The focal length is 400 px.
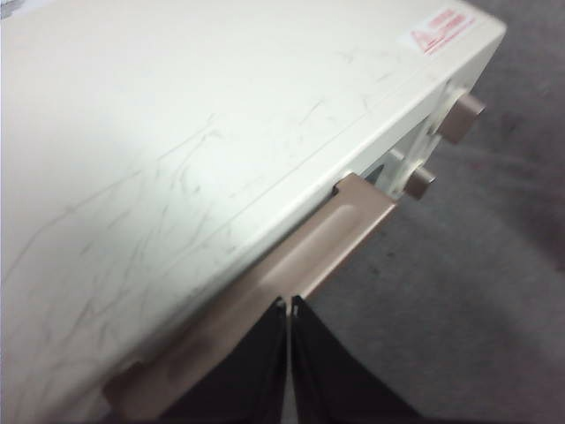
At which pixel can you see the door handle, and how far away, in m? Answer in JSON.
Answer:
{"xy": [291, 266], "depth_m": 0.164}

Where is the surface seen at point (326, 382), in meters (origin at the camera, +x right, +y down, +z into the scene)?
(0.007, 0.032, 0.075)

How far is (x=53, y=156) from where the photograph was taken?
16.6 centimetres

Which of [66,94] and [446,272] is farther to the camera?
[446,272]

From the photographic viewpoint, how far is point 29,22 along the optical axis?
0.668ft

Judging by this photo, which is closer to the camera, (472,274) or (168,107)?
(168,107)

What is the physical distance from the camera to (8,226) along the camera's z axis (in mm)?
150

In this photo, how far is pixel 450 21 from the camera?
234 mm

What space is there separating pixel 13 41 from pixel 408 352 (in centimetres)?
33.9

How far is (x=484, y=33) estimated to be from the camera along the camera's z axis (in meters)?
0.23

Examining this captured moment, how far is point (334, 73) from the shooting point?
20.4 centimetres

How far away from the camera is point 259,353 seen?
86mm

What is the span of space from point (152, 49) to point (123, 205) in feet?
0.29

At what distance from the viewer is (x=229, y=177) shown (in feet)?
0.55

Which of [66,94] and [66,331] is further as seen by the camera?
[66,94]

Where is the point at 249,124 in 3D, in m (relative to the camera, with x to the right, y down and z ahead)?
(-0.018, -0.040, 0.184)

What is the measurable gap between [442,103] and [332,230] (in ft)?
0.43

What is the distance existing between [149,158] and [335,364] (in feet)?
0.41
